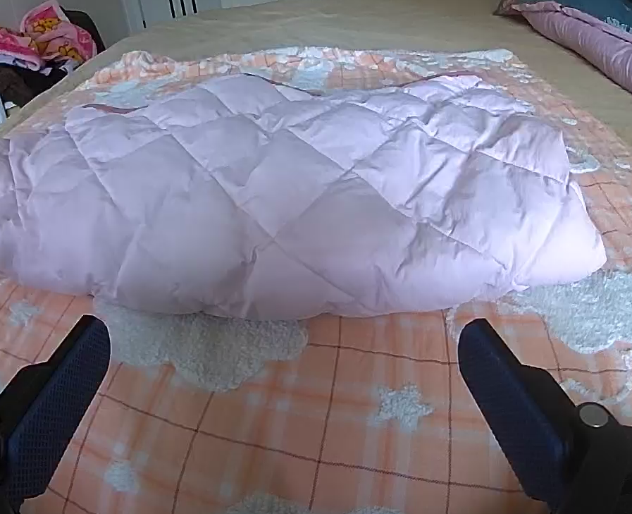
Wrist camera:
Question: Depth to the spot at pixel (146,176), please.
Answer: Close to 0.289m.

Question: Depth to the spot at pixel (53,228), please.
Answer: Close to 0.275m.

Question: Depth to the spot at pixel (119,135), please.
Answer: Close to 0.332m.

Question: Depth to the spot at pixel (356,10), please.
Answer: Close to 1.296m.

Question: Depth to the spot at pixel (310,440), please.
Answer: Close to 0.240m.

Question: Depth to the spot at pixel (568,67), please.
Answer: Close to 0.752m.

